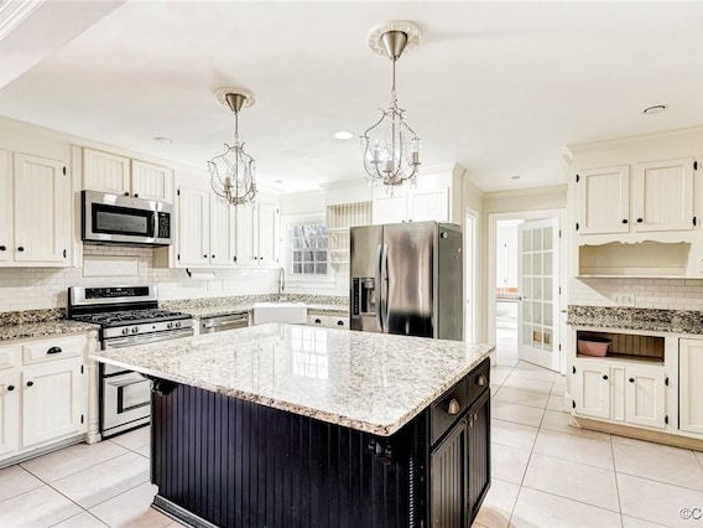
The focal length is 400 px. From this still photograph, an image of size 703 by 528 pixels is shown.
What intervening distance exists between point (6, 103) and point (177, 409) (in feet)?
7.78

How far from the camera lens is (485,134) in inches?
127

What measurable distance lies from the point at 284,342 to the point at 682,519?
94.1 inches

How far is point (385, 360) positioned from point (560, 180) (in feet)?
13.2

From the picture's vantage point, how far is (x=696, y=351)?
2.91 meters

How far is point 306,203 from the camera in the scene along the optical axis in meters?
5.47

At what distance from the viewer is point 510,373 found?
5.06m

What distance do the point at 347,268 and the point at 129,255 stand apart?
2.44m

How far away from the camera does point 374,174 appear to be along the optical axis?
2062mm

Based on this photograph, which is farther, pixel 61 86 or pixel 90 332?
pixel 90 332

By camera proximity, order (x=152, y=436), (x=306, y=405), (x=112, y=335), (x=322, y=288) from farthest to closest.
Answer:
1. (x=322, y=288)
2. (x=112, y=335)
3. (x=152, y=436)
4. (x=306, y=405)

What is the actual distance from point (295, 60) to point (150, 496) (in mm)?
2639

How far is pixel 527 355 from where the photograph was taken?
223 inches

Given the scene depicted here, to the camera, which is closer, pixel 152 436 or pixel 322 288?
pixel 152 436

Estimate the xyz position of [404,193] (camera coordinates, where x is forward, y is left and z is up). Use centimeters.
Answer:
(437, -58, 77)

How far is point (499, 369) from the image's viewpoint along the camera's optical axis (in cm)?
524

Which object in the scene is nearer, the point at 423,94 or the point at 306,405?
the point at 306,405

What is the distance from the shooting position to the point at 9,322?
3.16 metres

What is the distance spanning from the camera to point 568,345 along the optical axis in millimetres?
3504

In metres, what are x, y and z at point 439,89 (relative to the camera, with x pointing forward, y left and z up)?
(2.44, -0.55, 1.07)

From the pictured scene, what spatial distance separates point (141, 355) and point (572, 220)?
356 cm

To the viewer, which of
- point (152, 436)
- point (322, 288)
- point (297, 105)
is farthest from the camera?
point (322, 288)

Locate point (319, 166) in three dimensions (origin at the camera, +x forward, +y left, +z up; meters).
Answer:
(4.27, 0.33, 1.04)
